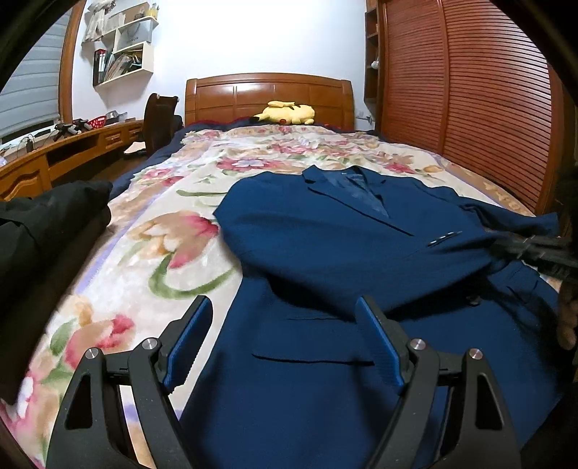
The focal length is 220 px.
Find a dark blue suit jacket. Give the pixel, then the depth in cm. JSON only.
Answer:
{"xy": [325, 253], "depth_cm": 21.6}

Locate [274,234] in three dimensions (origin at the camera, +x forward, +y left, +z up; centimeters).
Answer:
(23.8, 0.9, 1.0)

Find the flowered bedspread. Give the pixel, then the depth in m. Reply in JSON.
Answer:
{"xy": [152, 259], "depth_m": 0.238}

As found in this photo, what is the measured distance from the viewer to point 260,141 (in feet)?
3.259

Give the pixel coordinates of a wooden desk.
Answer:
[54,158]

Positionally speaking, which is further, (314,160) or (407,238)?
(314,160)

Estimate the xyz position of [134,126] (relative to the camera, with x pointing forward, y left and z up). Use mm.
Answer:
(1235, 1124, 889)

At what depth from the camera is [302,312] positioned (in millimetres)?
173

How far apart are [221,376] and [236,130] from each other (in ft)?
4.496

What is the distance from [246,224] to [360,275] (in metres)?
0.138

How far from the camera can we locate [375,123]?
56.94 inches

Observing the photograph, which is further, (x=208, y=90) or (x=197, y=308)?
(x=208, y=90)

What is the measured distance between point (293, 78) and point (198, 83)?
730 mm

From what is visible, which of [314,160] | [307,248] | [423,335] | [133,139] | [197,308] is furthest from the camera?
[133,139]

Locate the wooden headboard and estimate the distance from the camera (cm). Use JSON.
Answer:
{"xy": [266, 93], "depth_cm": 140.4}

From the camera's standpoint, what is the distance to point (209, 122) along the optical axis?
1350 millimetres

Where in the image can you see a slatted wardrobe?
(469, 108)

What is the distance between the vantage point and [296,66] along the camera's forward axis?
136.2 centimetres

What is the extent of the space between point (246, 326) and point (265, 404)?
0.205 ft

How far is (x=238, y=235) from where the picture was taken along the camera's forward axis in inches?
9.33

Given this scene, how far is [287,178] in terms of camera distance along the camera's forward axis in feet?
1.512

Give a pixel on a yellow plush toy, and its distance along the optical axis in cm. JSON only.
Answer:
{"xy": [284, 114], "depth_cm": 134.2}

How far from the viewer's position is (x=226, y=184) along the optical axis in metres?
0.453
